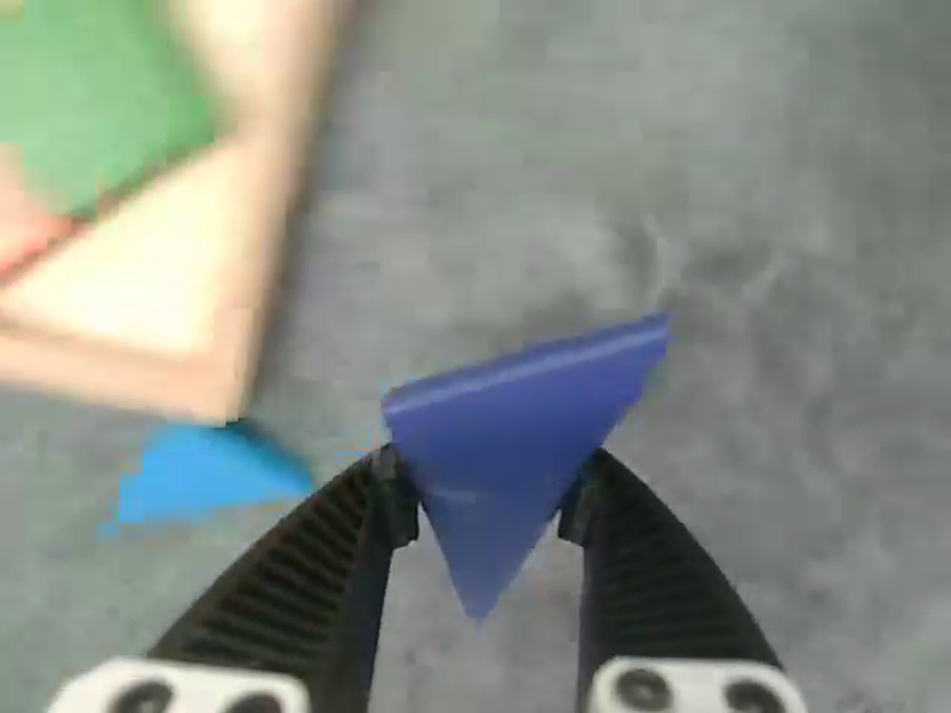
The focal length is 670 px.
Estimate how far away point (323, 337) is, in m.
0.155
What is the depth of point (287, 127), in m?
0.131
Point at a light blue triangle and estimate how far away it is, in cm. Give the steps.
Position in the image: (201, 470)
Endpoints: (120, 482), (293, 452)
Apparent size = √((293 − 120)² + (482 − 452)²) = 176 px
True size ≈ 4.0 cm
Depth = focal length × true size / apparent size = 670 × 4.0 / 176 = 15.2 cm
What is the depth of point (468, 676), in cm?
19.0
